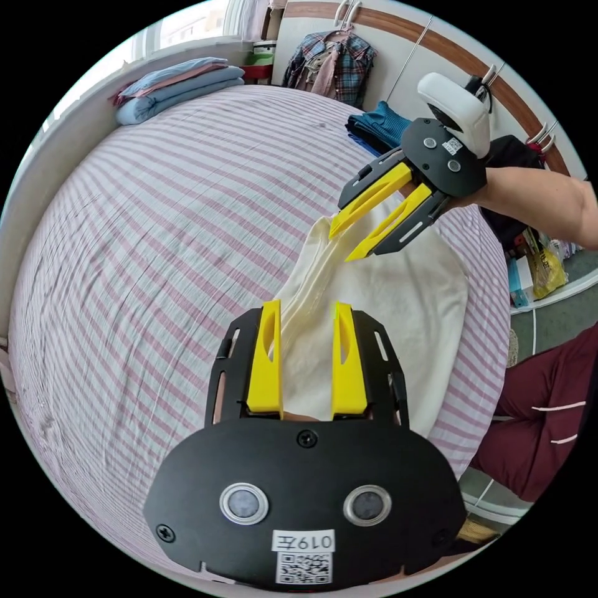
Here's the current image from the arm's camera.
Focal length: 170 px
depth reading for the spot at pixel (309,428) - 4.8cm
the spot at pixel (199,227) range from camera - 22.6cm
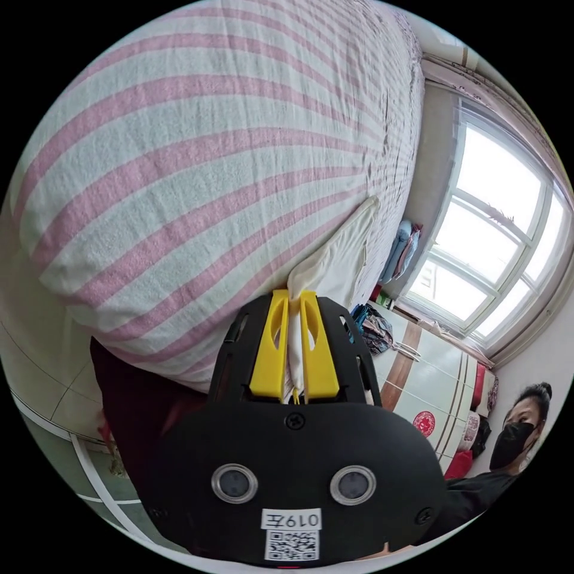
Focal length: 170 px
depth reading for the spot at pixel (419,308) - 219.2cm
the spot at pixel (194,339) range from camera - 11.2cm
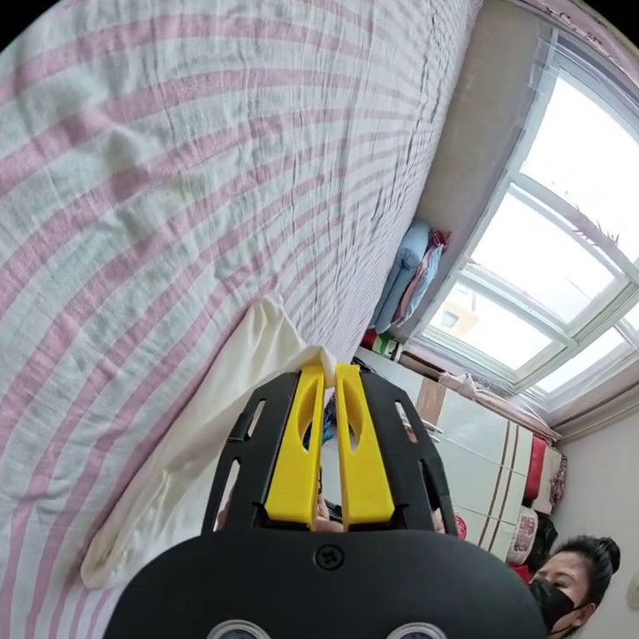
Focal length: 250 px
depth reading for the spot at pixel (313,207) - 26.4cm
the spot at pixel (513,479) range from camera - 143.2cm
